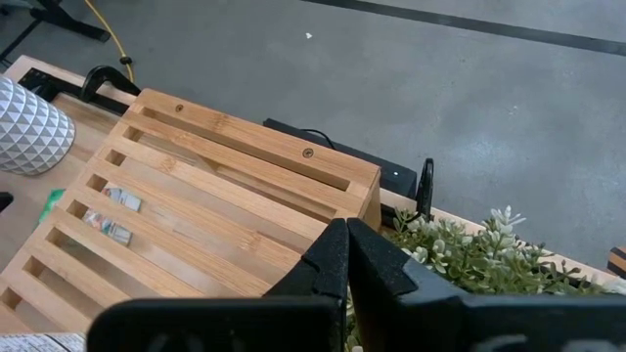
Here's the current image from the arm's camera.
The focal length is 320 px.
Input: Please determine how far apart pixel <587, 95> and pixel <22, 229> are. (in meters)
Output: 1.817 m
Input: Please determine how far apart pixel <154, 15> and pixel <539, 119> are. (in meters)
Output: 2.360 m
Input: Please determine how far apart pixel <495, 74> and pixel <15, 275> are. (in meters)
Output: 1.657 m
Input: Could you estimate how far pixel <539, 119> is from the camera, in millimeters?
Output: 1295 mm
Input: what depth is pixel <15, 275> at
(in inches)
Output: 10.2 in
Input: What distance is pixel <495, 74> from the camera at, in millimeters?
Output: 1425 mm
